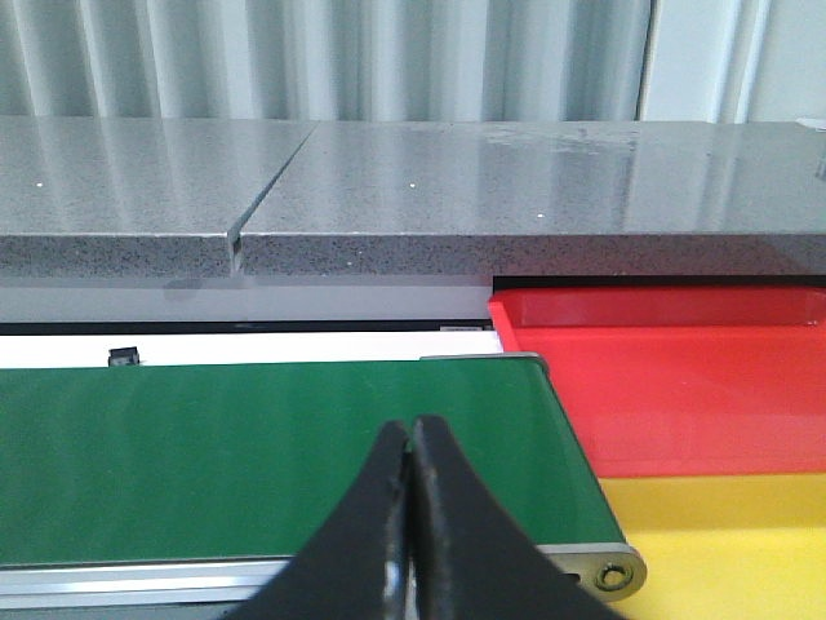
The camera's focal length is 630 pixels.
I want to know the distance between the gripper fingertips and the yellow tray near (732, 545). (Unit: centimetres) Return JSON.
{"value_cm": 30.0}
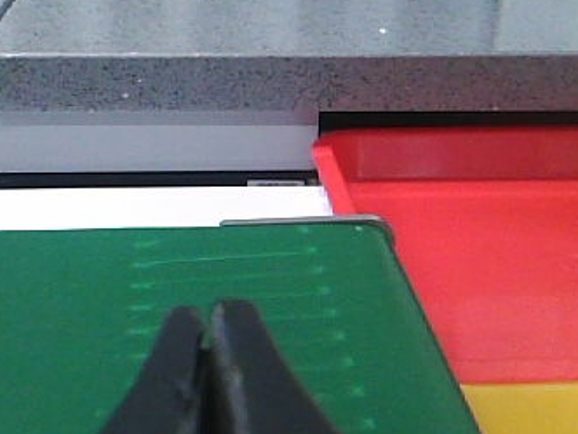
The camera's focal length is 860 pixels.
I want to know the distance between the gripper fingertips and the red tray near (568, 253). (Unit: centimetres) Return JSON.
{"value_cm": 42.8}
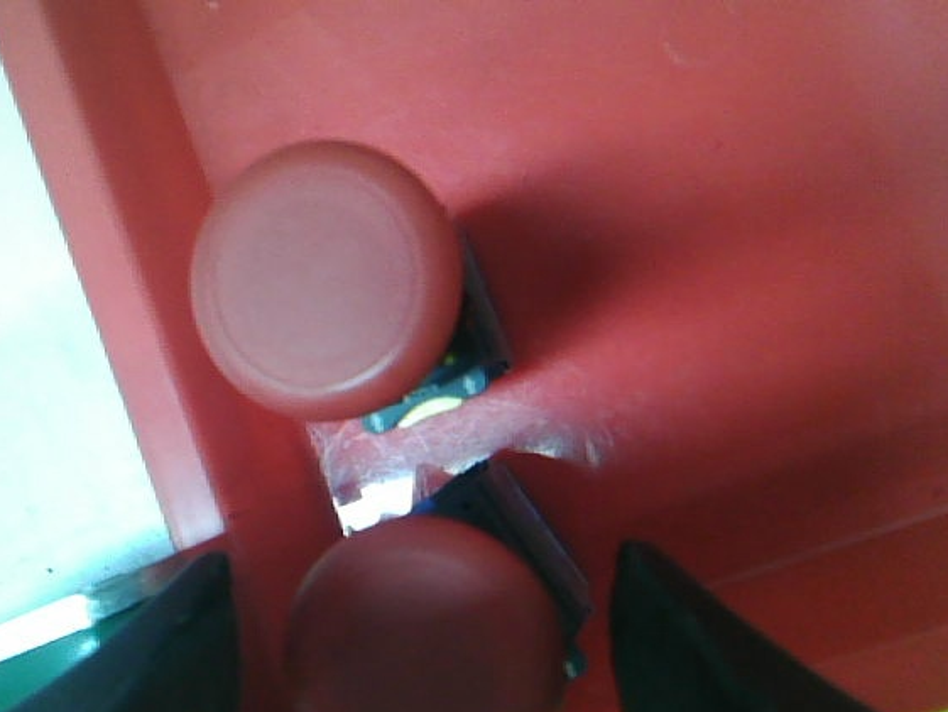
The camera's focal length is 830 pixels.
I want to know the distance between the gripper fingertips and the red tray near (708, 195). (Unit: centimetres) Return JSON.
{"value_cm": 10.8}
